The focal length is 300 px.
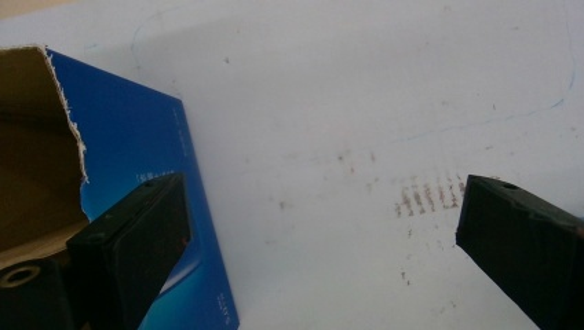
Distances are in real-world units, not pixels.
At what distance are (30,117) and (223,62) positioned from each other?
16.6cm

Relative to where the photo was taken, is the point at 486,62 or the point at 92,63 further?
the point at 92,63

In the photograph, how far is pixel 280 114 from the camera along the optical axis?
0.988ft

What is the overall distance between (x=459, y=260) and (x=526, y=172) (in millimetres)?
109

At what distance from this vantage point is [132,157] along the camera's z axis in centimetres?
19.8

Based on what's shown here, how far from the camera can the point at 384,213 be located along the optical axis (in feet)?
0.992

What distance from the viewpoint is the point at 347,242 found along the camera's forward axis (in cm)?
30.7

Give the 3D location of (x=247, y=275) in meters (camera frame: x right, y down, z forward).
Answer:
(-0.048, 0.118, 0.318)

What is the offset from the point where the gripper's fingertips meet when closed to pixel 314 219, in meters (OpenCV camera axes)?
(0.013, 0.048, 0.194)

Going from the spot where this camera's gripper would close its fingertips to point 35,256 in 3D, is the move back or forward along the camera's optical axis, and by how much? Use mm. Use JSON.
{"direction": "forward", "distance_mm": 37}

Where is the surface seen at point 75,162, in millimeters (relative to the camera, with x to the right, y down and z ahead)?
(-198, -2, 270)

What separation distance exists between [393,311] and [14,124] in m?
0.374

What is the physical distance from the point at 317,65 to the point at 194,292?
234 mm

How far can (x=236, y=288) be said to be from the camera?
1.050 feet

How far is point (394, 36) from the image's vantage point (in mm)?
288

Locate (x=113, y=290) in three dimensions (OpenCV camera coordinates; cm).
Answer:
(-3.6, 2.6, 6.0)

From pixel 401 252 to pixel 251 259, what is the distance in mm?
156

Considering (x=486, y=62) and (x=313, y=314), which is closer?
(x=486, y=62)

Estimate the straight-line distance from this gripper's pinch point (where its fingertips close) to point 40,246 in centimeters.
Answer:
17.6

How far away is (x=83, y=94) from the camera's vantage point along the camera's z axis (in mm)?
165

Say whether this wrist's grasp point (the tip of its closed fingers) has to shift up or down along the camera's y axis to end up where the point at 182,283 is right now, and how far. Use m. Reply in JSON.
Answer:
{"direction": "down", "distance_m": 0.083}

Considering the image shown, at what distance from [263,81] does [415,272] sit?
0.816 ft

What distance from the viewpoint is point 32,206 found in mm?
223

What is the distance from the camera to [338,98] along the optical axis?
0.296 metres
